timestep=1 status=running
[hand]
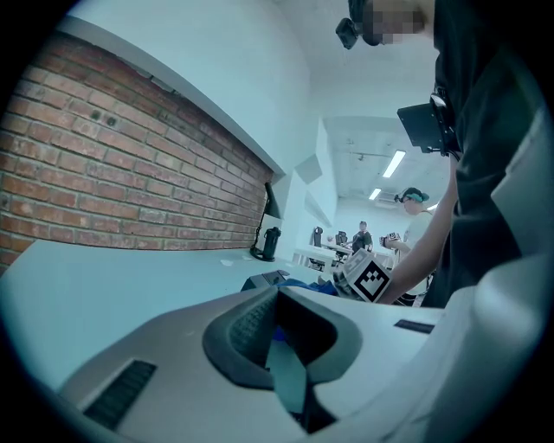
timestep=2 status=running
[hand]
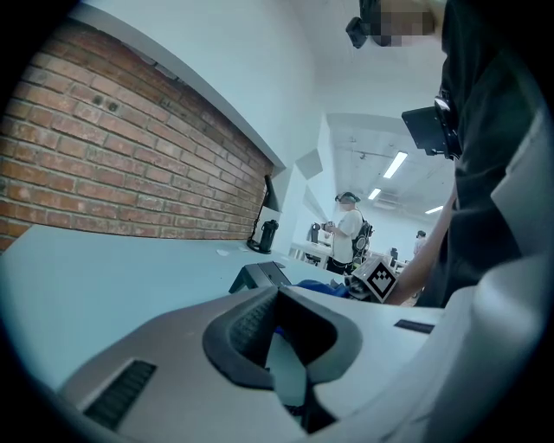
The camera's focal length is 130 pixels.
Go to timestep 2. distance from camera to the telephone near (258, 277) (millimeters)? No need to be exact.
287 mm

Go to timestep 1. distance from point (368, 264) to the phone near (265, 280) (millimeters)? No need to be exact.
230 mm

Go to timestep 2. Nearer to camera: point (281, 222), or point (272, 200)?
point (272, 200)

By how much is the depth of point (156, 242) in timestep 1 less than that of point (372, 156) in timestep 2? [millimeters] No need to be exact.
2271 mm

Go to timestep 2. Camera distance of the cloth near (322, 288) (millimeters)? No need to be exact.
226 mm

